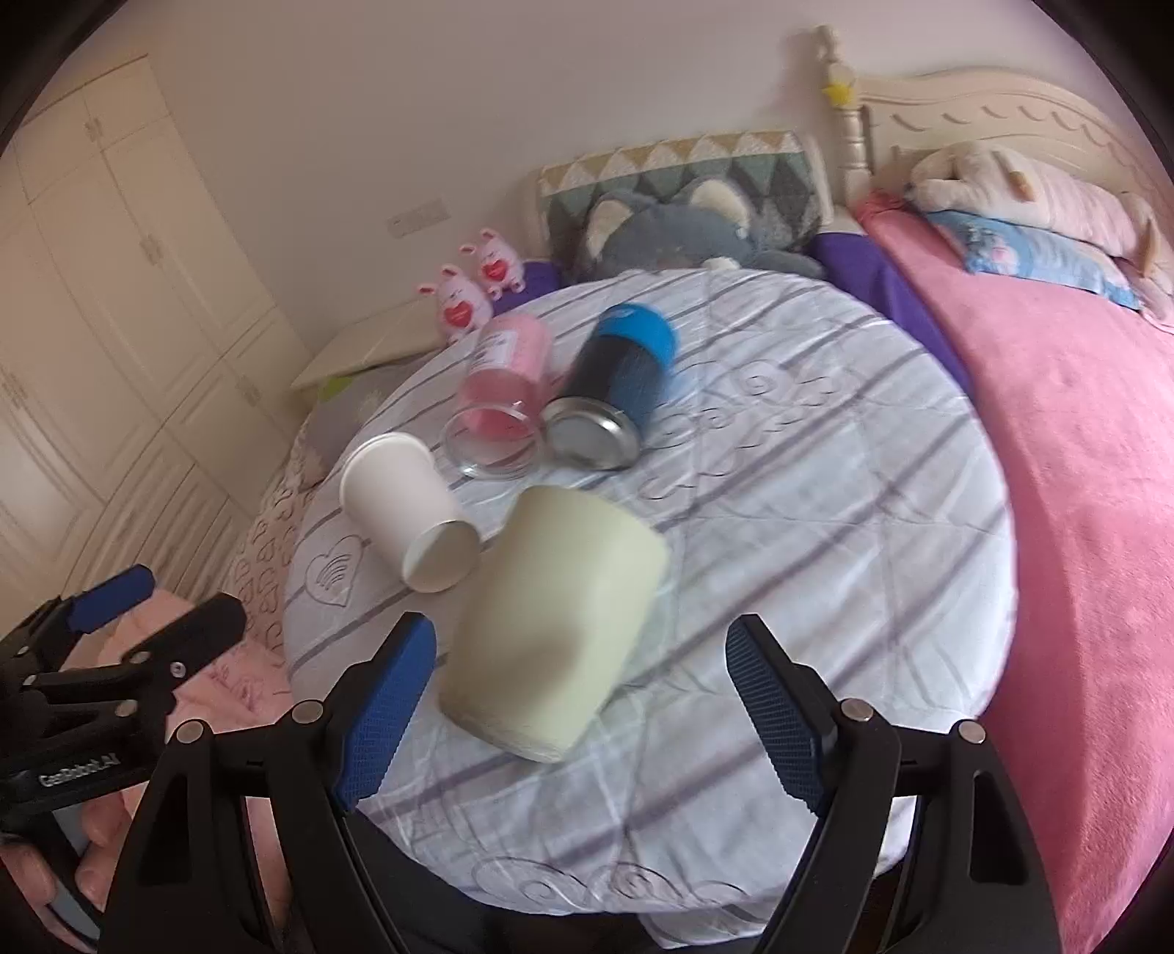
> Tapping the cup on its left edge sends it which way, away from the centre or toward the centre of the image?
toward the centre
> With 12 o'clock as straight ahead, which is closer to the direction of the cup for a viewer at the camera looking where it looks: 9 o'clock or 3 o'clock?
9 o'clock
